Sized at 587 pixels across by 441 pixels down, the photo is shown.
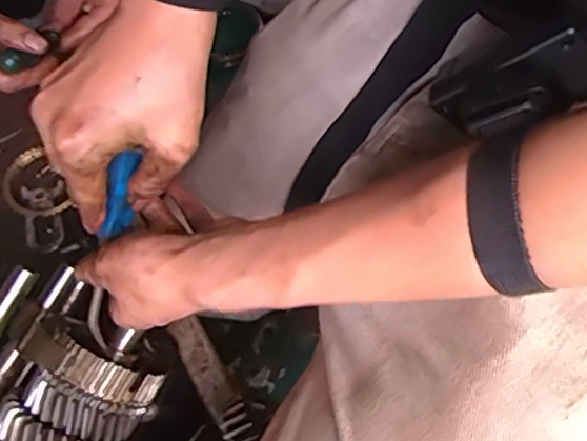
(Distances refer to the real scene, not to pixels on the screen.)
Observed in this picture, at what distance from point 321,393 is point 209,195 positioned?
21.3 centimetres

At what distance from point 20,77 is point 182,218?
22.5 cm

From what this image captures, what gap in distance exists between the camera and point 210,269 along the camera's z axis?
0.949ft

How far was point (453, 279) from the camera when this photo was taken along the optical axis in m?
0.215

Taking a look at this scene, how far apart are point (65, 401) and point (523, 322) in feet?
1.036

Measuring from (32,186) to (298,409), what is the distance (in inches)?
18.19

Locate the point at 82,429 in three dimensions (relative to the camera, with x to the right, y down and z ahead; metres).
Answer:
(-0.132, 0.135, 0.435)

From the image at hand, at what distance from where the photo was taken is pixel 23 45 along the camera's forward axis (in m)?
0.522

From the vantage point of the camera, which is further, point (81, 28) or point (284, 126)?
point (81, 28)

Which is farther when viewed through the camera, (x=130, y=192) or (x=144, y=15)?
(x=130, y=192)

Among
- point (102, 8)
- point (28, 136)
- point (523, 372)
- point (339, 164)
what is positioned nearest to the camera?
point (523, 372)

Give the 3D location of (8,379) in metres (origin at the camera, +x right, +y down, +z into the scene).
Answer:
(-0.199, 0.113, 0.492)

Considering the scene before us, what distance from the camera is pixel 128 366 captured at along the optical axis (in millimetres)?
461

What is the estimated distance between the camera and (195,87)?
325 mm

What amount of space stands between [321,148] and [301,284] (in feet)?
0.425

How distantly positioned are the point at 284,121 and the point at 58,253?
343 mm

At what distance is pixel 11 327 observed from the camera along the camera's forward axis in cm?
47.9

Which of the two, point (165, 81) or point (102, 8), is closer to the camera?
point (165, 81)

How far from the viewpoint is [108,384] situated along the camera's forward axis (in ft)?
1.424

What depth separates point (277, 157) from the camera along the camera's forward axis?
0.401 metres

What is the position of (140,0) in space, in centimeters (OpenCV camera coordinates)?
(-7.2, -10.9, 30.5)

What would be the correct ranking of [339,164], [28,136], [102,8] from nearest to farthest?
1. [339,164]
2. [102,8]
3. [28,136]

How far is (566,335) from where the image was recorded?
0.814 feet
